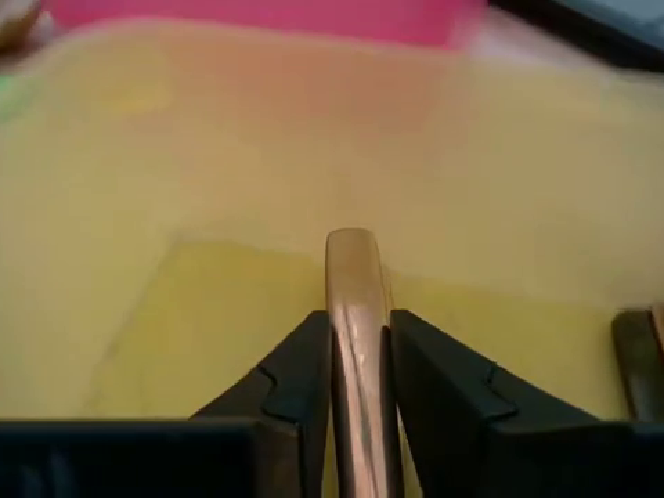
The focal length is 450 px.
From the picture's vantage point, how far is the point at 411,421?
8.8cm

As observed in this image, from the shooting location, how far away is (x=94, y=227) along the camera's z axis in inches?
6.03

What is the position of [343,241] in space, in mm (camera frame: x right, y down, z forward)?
(3, -2, 127)

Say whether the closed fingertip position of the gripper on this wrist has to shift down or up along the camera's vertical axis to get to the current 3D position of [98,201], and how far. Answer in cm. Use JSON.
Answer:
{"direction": "up", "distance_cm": 3.7}

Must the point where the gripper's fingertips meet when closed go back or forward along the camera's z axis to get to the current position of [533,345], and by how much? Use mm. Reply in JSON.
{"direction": "forward", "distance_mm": 23}

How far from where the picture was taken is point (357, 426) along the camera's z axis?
88 mm

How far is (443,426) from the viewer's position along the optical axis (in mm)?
73

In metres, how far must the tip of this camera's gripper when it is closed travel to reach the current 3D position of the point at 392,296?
0.03

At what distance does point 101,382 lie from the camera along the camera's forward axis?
0.12 m

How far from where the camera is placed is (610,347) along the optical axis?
0.13 metres

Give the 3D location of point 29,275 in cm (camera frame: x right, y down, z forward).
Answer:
(-9.6, 0.9, 13.7)

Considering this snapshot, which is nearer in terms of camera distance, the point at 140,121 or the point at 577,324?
the point at 577,324

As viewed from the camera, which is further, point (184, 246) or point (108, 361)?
point (184, 246)

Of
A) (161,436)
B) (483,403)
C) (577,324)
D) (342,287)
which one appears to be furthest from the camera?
(577,324)

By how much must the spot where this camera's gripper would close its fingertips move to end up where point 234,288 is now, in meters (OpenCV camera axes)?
(-0.037, -0.007, 0.030)

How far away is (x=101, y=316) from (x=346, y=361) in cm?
7.9

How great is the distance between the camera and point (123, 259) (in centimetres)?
14.5

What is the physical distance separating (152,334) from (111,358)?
1.3 centimetres

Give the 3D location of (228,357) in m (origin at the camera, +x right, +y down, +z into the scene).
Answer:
(-0.029, 0.030, 0.123)

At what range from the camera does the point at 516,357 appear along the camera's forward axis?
13.0cm

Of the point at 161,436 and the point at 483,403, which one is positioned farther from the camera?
the point at 483,403

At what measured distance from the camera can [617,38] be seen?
243 mm

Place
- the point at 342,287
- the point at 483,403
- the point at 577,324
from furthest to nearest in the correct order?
1. the point at 577,324
2. the point at 342,287
3. the point at 483,403

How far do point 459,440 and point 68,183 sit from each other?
0.544 feet

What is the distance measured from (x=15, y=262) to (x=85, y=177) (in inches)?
1.73

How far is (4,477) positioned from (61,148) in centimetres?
18.0
